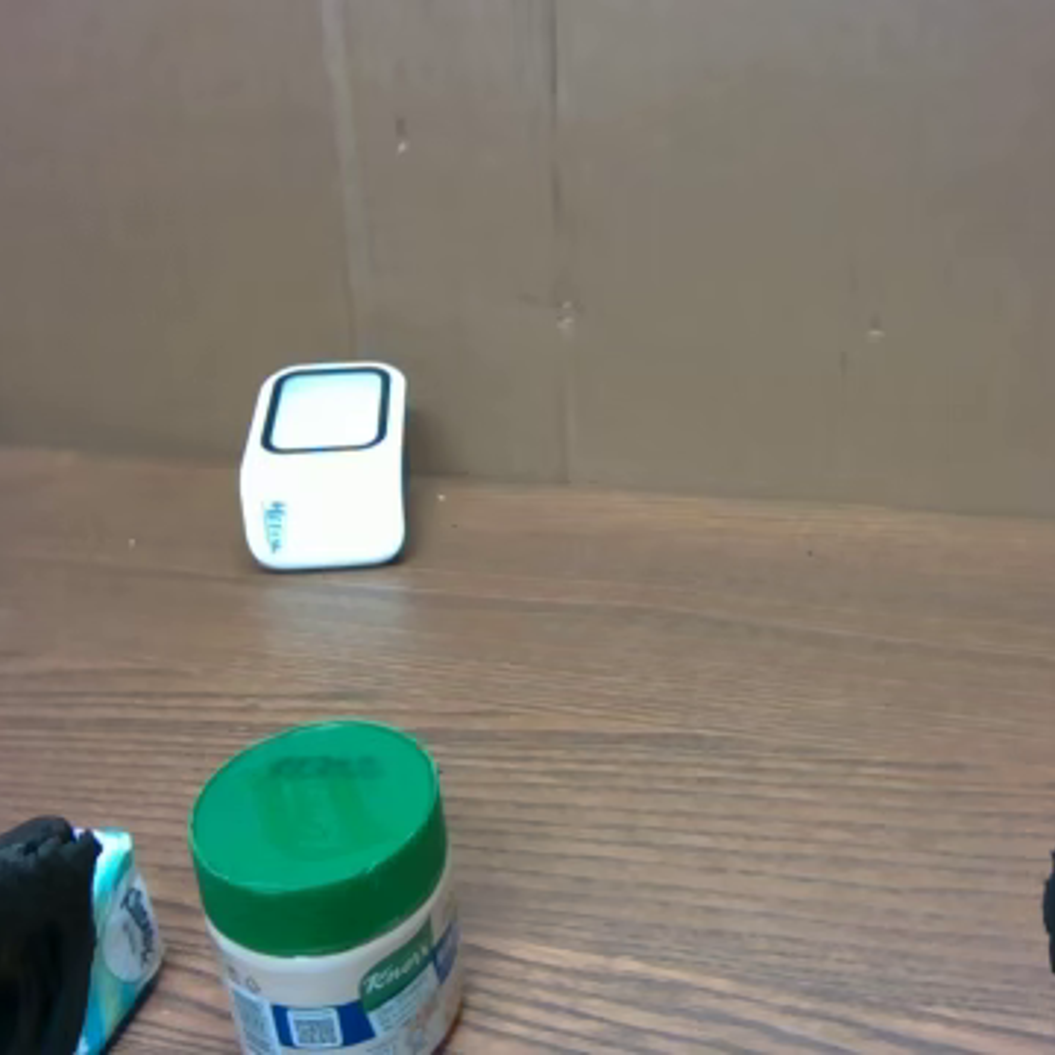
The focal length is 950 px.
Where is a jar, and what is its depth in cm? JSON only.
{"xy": [320, 822], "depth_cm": 24.7}
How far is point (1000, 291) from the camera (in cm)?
54.6
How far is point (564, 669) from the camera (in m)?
0.456
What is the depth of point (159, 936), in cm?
31.6
